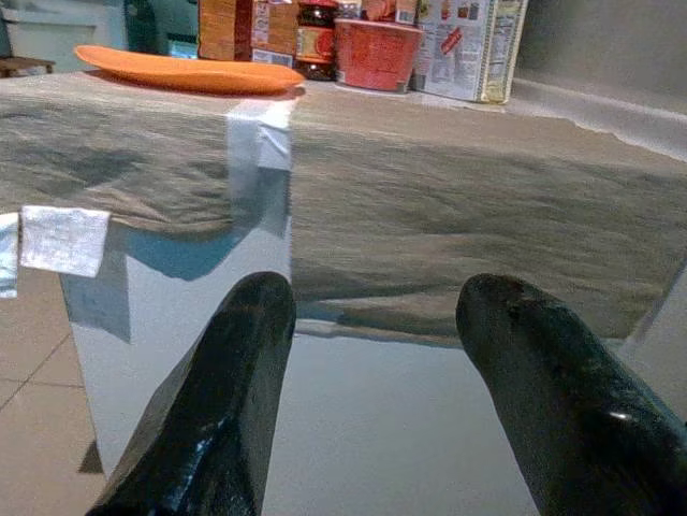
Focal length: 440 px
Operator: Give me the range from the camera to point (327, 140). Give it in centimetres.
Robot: 30.8
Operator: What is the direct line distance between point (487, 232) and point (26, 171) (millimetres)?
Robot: 350
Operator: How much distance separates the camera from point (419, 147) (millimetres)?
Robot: 311
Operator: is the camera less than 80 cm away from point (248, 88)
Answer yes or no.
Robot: Yes
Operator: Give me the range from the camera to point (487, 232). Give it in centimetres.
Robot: 34.0
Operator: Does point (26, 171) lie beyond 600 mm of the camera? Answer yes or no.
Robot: No
